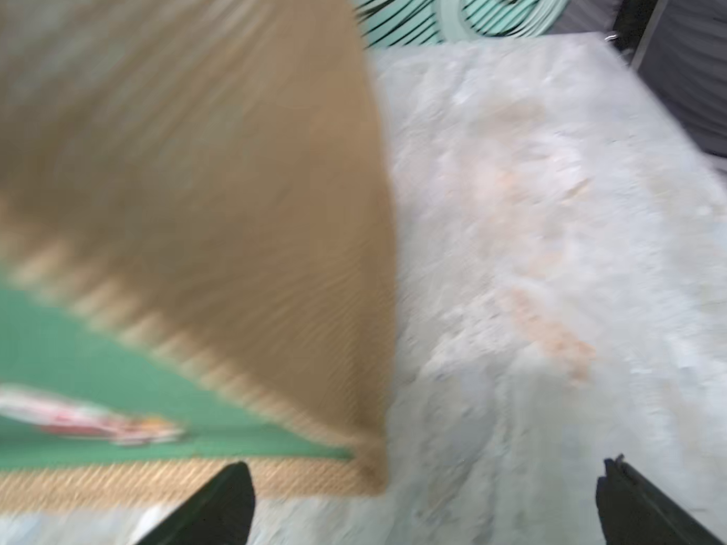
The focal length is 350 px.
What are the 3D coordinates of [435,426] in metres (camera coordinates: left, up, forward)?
(-0.034, -0.065, 0.156)

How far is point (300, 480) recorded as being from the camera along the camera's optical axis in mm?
151

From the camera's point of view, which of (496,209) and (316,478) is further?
(496,209)

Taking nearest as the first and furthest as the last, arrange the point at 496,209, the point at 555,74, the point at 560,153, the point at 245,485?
the point at 245,485 → the point at 496,209 → the point at 560,153 → the point at 555,74

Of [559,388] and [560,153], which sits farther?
[560,153]

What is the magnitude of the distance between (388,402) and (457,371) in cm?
3.6

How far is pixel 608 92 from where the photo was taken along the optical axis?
0.953 feet

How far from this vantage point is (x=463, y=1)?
0.366 metres

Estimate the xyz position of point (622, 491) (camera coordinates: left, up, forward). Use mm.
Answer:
(-61, -48, 73)

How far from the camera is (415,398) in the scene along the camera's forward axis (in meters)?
0.164

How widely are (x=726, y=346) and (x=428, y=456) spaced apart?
165 mm

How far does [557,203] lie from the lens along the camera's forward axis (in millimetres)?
224

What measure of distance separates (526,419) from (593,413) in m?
0.032

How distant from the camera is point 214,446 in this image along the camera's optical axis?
0.514 ft

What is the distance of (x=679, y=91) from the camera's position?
31.4 cm

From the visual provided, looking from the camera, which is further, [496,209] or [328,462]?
[496,209]

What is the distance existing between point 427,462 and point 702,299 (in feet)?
0.581

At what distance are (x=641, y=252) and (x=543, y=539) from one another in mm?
163

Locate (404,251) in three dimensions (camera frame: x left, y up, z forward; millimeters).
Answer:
(-27, 12, 215)

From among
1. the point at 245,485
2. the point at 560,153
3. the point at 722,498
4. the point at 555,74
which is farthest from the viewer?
the point at 555,74

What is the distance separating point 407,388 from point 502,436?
0.155ft

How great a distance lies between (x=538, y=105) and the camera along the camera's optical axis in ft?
0.942

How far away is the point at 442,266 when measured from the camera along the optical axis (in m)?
0.205
